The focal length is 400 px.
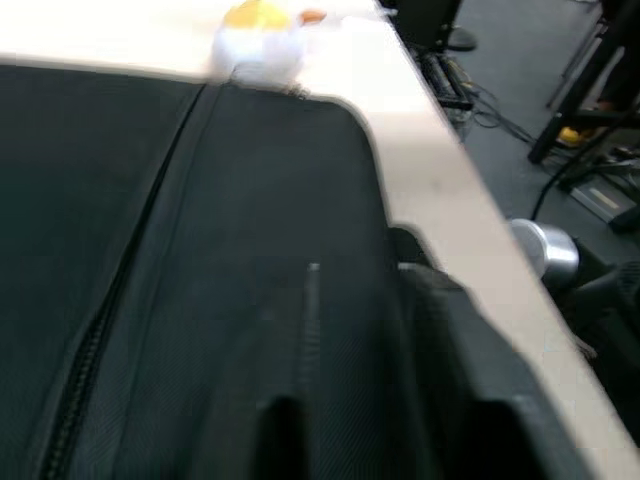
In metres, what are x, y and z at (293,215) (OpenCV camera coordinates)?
(-0.008, -0.007, 0.126)

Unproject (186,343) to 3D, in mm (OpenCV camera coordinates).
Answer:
(-31, 24, 91)

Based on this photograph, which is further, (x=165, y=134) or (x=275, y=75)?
(x=275, y=75)

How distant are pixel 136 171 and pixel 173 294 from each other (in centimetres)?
5.0

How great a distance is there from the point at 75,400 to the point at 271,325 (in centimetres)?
6.1

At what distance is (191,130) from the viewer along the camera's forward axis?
0.480 feet

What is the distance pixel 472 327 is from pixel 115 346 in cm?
7.5

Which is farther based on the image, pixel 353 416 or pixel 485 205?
pixel 485 205

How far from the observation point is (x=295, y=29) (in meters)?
0.286

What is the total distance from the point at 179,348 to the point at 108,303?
2.1 cm

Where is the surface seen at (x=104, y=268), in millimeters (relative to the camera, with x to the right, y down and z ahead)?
(-59, 8, 108)

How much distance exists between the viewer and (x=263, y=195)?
0.130 m

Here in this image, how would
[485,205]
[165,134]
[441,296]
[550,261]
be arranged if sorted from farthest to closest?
[550,261], [485,205], [165,134], [441,296]

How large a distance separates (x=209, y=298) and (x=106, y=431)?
0.035 metres

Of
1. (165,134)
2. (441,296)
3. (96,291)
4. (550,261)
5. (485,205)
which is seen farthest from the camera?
(550,261)

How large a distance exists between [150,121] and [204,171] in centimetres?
3.5

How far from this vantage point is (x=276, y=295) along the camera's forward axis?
7.2 cm

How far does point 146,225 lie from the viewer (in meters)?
0.113

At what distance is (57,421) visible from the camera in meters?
0.089

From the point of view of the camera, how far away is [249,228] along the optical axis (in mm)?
118

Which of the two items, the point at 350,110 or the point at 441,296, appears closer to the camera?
the point at 441,296

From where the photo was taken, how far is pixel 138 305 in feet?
0.315

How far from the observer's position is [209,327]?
9.5cm
